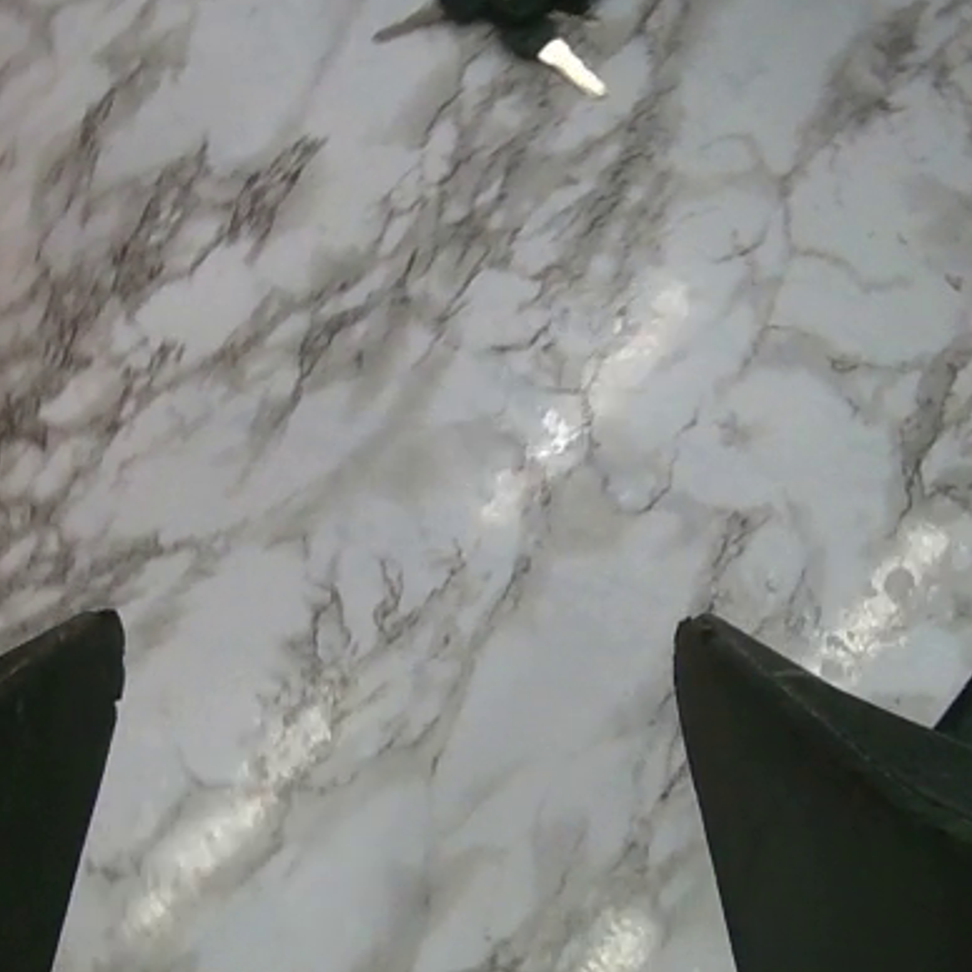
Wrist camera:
**Sideways adjustment for the key at <534, 41> (m)?**
0.053 m to the right

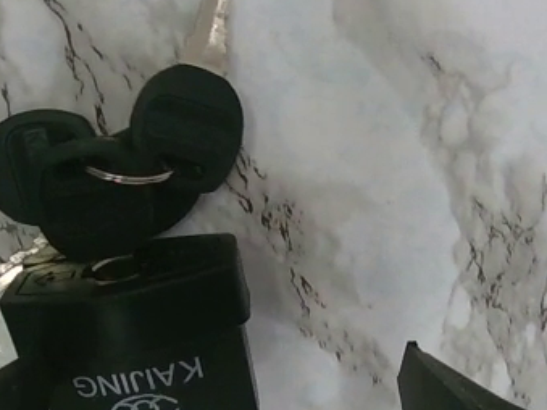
**Sideways adjustment for the black padlock at <137, 334> (m)?**
0.019 m to the left

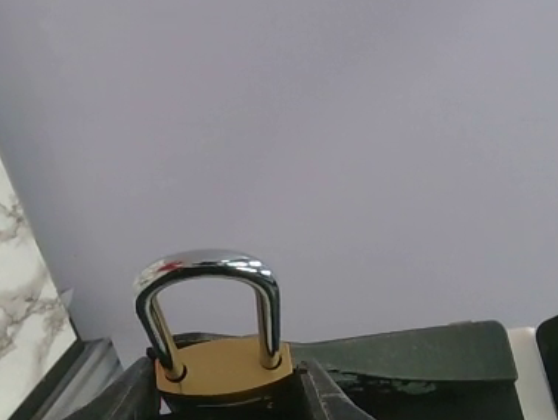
**Sideways adjustment for the brass padlock at <239, 364> (m)?**
0.004 m to the right

